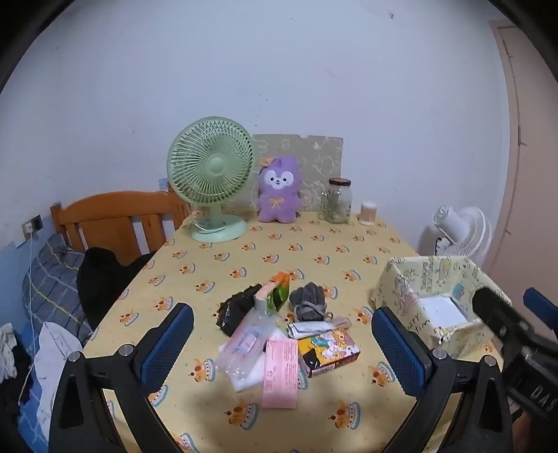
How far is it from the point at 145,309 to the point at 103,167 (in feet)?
2.514

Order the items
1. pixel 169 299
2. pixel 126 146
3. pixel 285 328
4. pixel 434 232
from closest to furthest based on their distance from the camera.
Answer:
1. pixel 285 328
2. pixel 169 299
3. pixel 126 146
4. pixel 434 232

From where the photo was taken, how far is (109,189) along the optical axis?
0.696 meters

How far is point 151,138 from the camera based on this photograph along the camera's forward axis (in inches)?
24.81

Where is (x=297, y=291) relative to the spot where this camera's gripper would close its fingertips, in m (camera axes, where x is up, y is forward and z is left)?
(-0.037, 0.187, -0.024)

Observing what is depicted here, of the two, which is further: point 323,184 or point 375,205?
point 323,184

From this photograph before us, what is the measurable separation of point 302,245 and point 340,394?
38.8cm

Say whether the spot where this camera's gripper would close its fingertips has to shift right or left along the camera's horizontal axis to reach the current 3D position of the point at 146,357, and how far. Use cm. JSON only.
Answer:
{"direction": "left", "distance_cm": 4.8}

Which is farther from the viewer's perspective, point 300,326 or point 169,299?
point 169,299

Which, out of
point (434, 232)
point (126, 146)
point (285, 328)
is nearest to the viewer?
point (285, 328)

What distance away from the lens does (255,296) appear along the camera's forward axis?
0.992 ft

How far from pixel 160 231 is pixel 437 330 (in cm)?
90.7

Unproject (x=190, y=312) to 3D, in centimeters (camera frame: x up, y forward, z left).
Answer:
(-3.4, 9.8, 4.6)

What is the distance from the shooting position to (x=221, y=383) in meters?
0.222

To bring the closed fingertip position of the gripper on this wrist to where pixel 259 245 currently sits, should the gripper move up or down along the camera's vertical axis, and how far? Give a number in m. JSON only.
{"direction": "up", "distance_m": 0.031}

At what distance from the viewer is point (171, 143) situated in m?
0.647

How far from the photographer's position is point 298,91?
592 mm

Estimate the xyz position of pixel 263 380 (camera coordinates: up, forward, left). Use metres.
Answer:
(-0.161, 0.217, 0.022)

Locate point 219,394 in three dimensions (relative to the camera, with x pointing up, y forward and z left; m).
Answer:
(-0.182, 0.206, 0.074)

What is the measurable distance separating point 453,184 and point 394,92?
1.649 feet

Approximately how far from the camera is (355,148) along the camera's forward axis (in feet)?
2.251

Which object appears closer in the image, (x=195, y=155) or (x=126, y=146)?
(x=195, y=155)

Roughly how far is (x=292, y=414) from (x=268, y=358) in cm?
7.7

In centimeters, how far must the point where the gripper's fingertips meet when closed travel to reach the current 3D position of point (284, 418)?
16.8

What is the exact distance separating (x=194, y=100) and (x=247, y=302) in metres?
0.700

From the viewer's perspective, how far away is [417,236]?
0.849 m

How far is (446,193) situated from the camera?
75.2 cm
